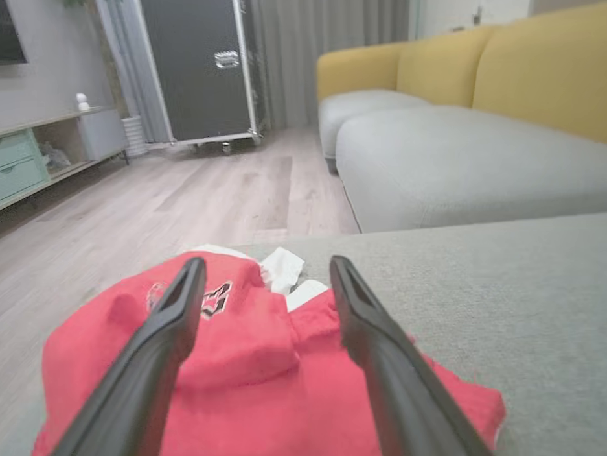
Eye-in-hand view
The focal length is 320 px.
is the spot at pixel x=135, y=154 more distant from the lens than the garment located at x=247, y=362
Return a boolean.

True

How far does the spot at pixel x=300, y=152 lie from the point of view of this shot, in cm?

243.9 cm

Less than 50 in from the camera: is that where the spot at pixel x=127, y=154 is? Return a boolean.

False

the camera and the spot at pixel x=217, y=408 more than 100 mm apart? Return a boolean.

True

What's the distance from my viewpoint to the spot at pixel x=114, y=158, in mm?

2829 mm

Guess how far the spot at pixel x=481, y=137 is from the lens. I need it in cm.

85.4 cm

